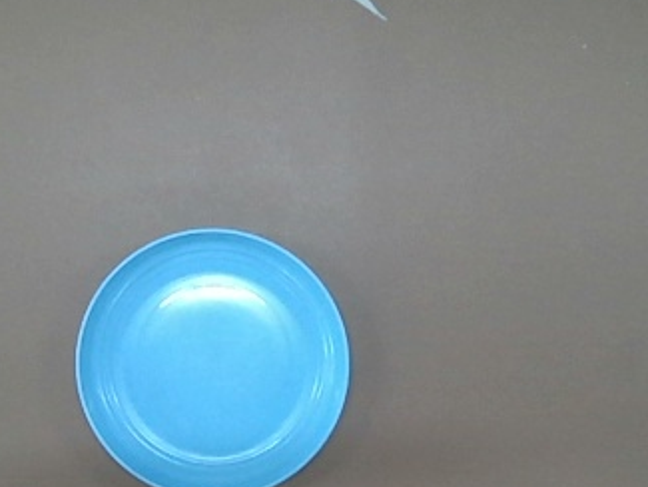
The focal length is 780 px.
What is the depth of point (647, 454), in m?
0.591
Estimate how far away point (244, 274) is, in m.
0.567
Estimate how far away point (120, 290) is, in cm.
55.7
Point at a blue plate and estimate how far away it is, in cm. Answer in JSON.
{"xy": [214, 344], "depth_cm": 57.4}
